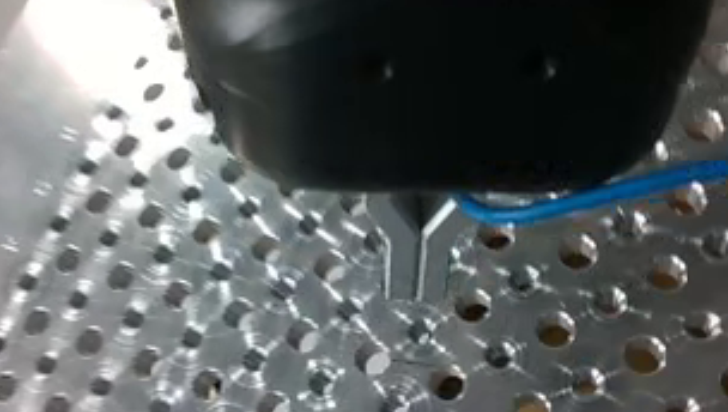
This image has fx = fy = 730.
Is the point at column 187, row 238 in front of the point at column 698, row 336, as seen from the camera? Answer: No.
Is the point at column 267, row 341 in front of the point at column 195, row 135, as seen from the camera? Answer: Yes.
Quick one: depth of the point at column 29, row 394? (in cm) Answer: 20.2 centimetres.
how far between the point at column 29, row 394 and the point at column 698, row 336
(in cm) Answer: 17.4 centimetres.
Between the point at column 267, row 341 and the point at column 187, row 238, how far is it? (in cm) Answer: 4.1 centimetres.
